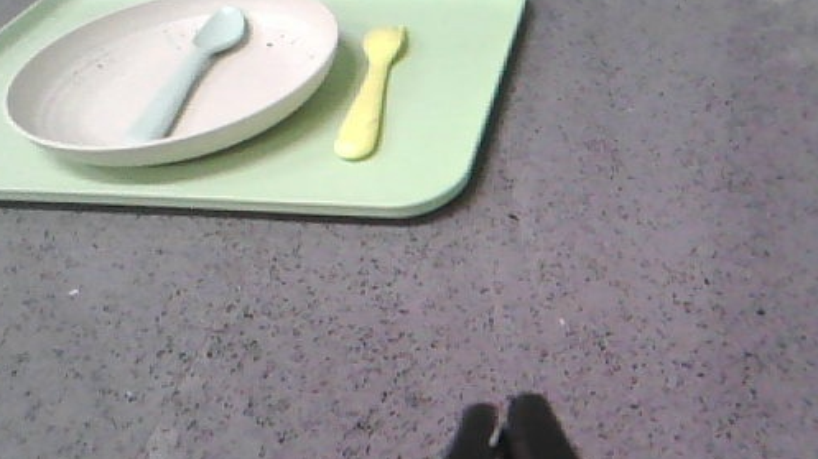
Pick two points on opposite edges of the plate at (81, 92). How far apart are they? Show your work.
Actual size ≈ 19.0 cm
Opposite edges: (12, 122), (337, 34)
Apparent size = √((337 - 12)² + (122 - 34)²) = 337 px
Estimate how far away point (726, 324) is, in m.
0.335
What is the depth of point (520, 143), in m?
0.447
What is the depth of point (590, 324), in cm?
34.1
